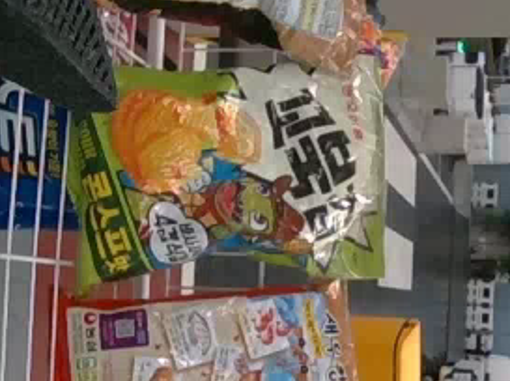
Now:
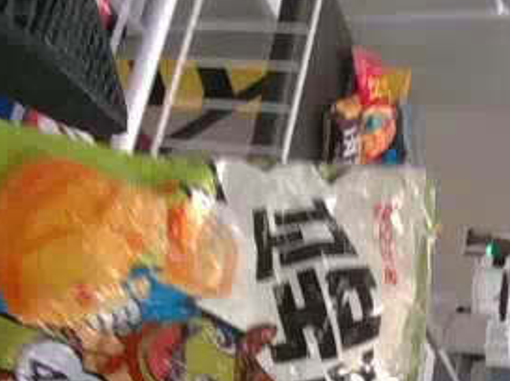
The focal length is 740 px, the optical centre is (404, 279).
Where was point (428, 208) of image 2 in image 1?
[377, 81]
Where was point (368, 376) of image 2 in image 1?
[352, 200]
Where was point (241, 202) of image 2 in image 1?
[257, 99]
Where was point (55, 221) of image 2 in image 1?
[152, 129]
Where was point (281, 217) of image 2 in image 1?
[283, 105]
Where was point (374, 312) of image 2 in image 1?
[350, 159]
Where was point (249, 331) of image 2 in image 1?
[275, 181]
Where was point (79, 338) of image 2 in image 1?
[179, 198]
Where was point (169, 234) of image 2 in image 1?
[218, 127]
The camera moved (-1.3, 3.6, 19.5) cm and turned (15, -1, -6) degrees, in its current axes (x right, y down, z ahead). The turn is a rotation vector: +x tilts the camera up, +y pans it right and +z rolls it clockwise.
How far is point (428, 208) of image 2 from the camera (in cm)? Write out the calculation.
Match in image 1: (377, 81)
Lens distortion: small
With the camera's turn undone = (377, 81) rotated by (-15, 1, 6) degrees = (401, 278)
Parallax in y = 278 - 208 = 70 px
Pixels from centre = 278 - 279 = -1 px
Depth = (focal length * move down - pixels from centre * move ahead) / parallax = (740 * 3.6 - (-1) * 19.5) / 70 = (2664 - (-19.5)) / 70 = 2683.5 / 70 = 38.3 cm
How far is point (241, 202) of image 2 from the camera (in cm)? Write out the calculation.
Match in image 1: (257, 99)
Lens distortion: small
With the camera's turn undone = (257, 99) rotated by (-15, 1, 6) degrees = (284, 283)
Parallax in y = 283 - 202 = 81 px
Pixels from centre = 283 - 279 = 4 px
Depth = (focal length * move down - pixels from centre * move ahead) / parallax = (740 * 3.6 - 4 * 19.5) / 81 = (2664 - 78) / 81 = 2586 / 81 = 31.9 cm
